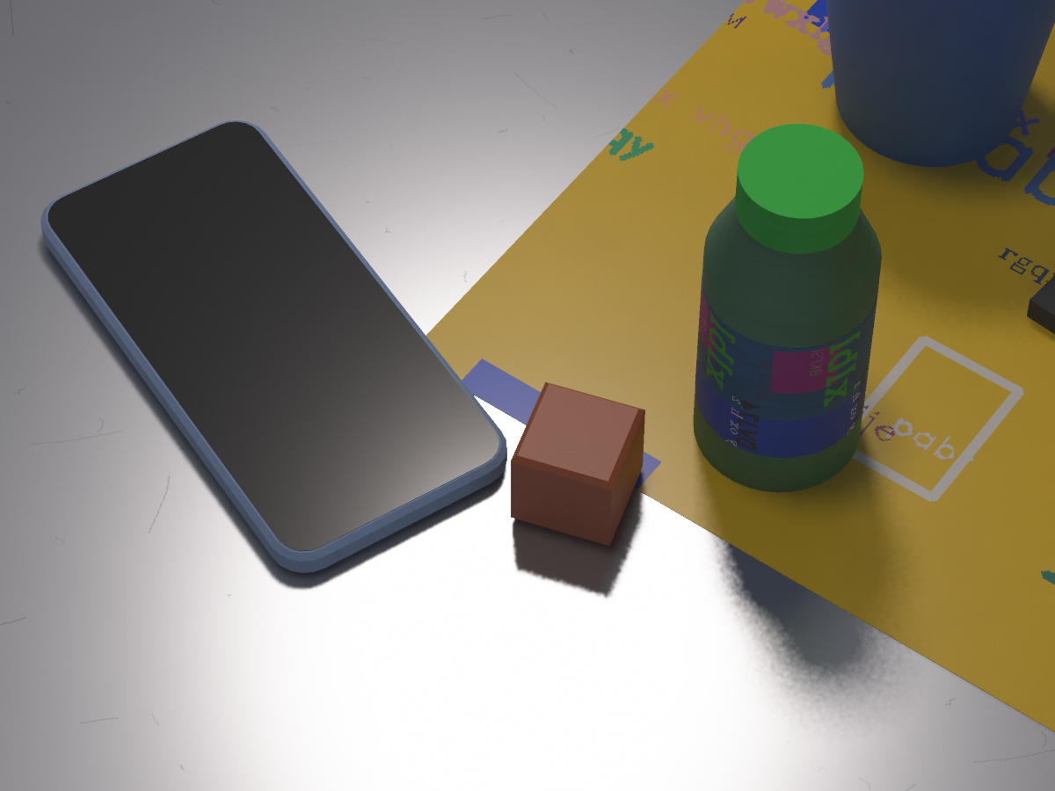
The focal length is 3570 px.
The distance from the bottle at x=787, y=314 to the phone at x=273, y=345 is 14.9cm.
From where the picture was taken, pixel x=170, y=294 is about 94.4cm away.
The phone at x=273, y=345 is at a depth of 93.3cm.
From where the picture was taken, pixel x=217, y=217 is about 96.0cm away.
The range from the camera to the cube at x=577, y=463 is 88.7cm.
